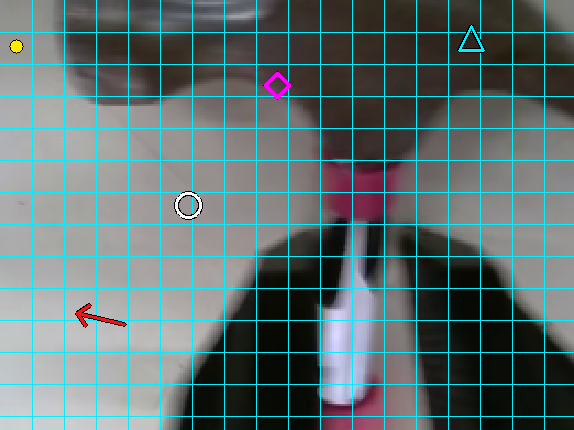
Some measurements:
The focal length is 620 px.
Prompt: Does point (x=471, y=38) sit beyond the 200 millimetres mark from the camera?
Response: No.

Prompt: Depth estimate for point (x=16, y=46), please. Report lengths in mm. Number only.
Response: 88

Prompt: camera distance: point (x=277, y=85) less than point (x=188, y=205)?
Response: Yes.

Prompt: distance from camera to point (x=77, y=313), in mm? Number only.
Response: 122

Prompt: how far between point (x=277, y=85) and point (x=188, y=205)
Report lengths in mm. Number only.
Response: 35

